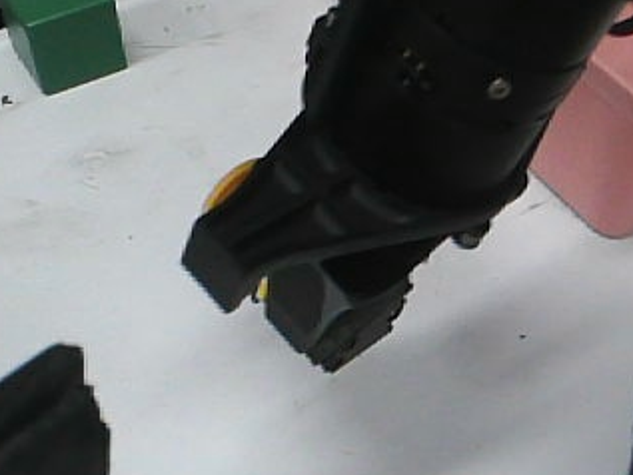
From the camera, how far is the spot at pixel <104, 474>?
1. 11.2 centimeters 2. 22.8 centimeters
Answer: 1. 11.2 centimeters
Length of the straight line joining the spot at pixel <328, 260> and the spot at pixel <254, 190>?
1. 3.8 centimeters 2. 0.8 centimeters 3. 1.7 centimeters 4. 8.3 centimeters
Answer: 1. 3.8 centimeters
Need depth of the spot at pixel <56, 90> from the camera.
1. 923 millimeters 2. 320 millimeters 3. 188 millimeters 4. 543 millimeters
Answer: 4. 543 millimeters
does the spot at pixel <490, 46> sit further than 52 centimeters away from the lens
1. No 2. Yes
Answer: 1. No
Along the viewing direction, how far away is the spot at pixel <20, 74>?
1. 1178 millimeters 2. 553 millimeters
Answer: 2. 553 millimeters
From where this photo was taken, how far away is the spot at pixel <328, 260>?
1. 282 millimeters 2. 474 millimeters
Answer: 1. 282 millimeters
